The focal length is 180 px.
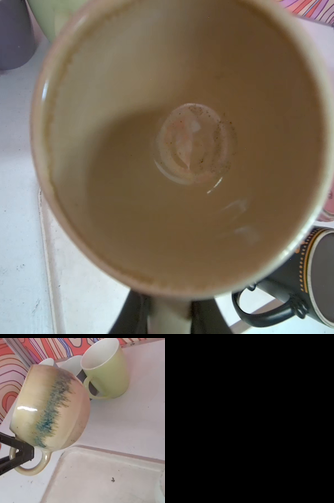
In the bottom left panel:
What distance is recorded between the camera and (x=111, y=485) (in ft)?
1.129

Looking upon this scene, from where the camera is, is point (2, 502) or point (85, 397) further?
point (2, 502)

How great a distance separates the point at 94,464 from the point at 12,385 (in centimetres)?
55.5

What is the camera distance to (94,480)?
364mm

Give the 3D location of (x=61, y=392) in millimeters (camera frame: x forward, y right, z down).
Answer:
(198, -24, -28)

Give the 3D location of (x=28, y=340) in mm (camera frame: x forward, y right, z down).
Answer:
(728, -222, -305)

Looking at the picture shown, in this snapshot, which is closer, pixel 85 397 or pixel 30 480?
pixel 85 397

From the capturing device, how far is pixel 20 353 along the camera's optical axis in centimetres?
76.4

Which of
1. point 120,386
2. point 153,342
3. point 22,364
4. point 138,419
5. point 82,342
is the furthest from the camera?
point 22,364

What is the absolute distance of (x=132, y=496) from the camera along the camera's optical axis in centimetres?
32.0

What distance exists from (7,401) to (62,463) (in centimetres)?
46.7

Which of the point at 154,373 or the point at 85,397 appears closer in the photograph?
the point at 85,397

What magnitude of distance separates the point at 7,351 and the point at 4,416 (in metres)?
0.257

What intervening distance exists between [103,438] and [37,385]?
0.246 meters

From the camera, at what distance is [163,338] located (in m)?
0.508

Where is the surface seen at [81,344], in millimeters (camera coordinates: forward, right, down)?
(650, -11, -238)

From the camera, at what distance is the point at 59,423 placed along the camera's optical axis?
0.653 feet

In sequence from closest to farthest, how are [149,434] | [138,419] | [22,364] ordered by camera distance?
[149,434] → [138,419] → [22,364]

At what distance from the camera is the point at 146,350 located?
0.506 meters

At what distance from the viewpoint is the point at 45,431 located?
200mm

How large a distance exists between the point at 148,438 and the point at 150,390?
0.360 feet

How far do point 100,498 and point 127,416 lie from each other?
0.552ft

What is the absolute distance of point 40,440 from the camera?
0.675 feet
